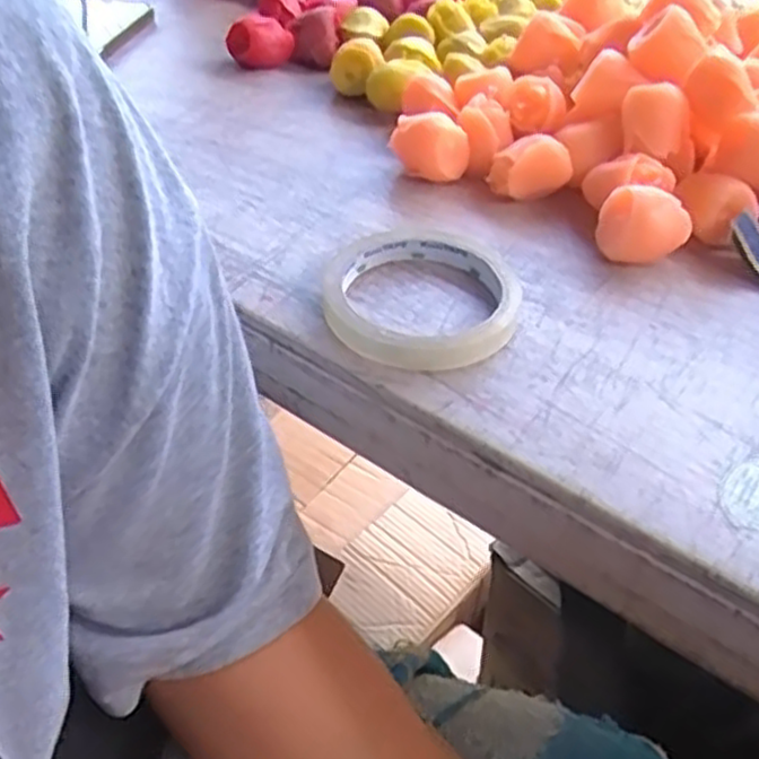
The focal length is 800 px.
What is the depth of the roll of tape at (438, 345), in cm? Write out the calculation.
Edges: (323, 296), (522, 296)
Real span: about 9.4 cm
Apparent span = 522 - 323 = 199 px
Distance from the camera = focal length * real span / apparent span = 800 * 9.4 / 199 = 37.8 cm
